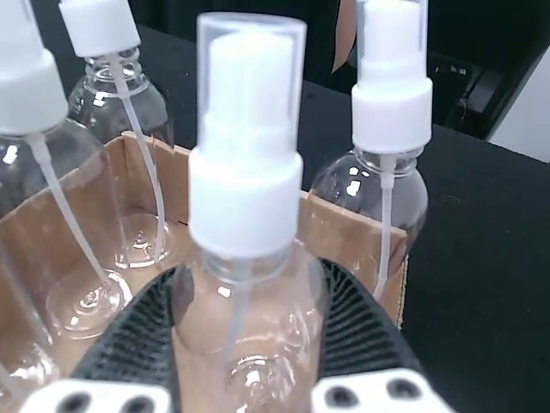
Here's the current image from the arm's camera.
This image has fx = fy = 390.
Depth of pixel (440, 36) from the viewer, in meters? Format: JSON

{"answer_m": 1.434}

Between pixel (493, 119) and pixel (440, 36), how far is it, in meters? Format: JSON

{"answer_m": 0.362}

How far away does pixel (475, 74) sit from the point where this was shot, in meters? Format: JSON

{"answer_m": 1.513}

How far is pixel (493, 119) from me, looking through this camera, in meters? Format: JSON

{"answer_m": 1.449}

